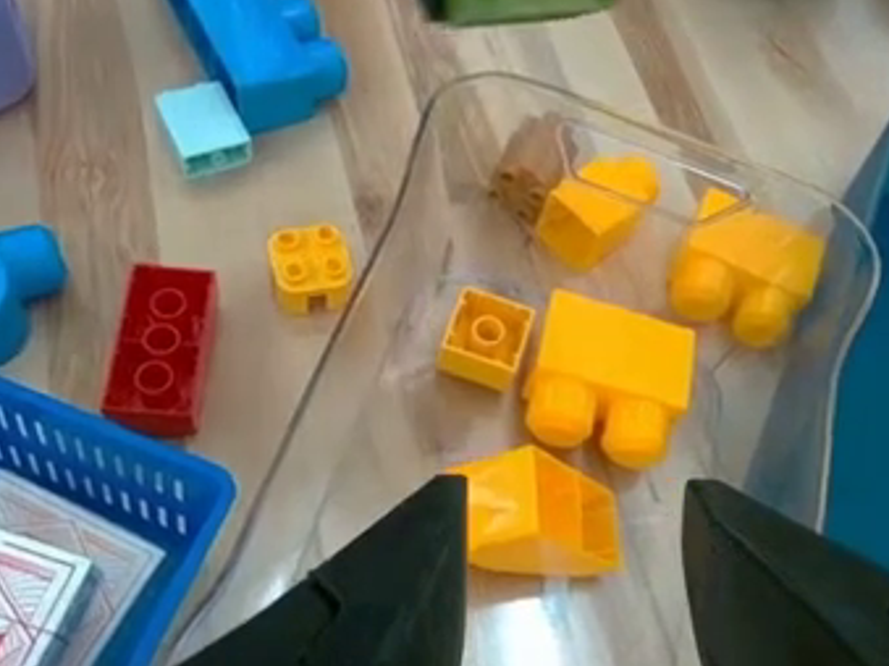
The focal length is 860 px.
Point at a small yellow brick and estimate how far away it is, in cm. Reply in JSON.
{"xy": [310, 266], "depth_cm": 35.7}
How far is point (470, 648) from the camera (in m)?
0.314
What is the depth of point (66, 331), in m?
0.340
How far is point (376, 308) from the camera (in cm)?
37.6
